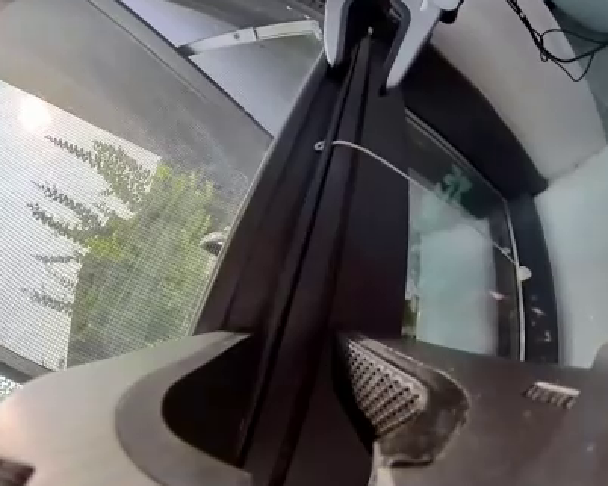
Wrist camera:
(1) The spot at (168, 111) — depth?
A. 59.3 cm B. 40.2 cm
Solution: B
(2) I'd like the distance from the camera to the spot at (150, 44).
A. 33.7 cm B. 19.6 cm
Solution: A
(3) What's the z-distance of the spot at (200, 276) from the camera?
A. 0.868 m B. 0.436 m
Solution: B
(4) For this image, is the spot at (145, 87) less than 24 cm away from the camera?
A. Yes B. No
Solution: B
